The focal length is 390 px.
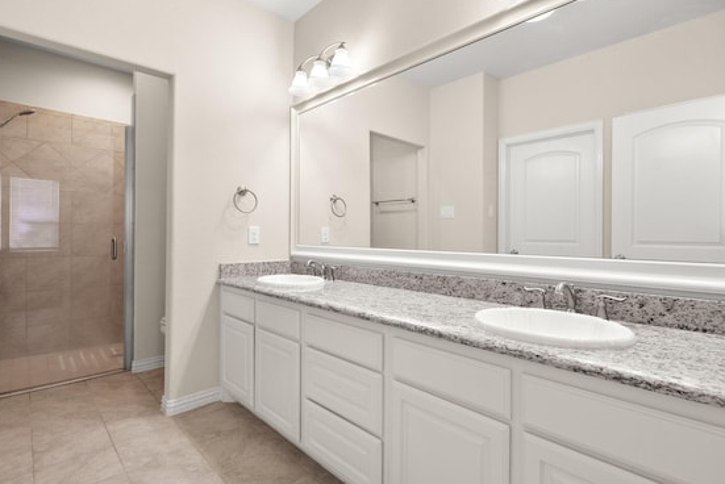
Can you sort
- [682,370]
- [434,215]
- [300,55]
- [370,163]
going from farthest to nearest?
[300,55] → [370,163] → [434,215] → [682,370]

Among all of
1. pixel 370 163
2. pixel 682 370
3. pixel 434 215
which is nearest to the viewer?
pixel 682 370

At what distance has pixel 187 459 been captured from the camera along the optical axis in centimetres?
187

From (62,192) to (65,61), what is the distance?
1114mm

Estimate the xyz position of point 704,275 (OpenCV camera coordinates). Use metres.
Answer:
(1.03, 0.10, 1.11)

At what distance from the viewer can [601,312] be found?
126 cm

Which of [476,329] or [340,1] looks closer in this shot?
[476,329]

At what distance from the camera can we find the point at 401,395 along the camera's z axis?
1.27 metres

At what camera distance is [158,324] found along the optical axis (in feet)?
10.3

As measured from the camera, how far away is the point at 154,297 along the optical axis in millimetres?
3111

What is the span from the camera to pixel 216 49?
8.08 ft

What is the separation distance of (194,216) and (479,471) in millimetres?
2049

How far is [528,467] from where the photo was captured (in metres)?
0.95

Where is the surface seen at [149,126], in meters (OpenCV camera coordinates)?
(-1.65, -0.90, 3.08)

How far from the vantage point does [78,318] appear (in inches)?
128

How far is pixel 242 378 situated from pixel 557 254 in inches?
69.8

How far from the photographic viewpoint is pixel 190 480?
1710 millimetres

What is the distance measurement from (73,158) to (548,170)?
3.42m

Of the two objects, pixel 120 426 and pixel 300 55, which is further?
pixel 300 55

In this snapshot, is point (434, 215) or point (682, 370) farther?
point (434, 215)

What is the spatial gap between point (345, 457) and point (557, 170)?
137 centimetres

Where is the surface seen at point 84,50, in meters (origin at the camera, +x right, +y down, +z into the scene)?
(-1.40, -0.97, 2.02)

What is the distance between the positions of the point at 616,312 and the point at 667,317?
5.5 inches
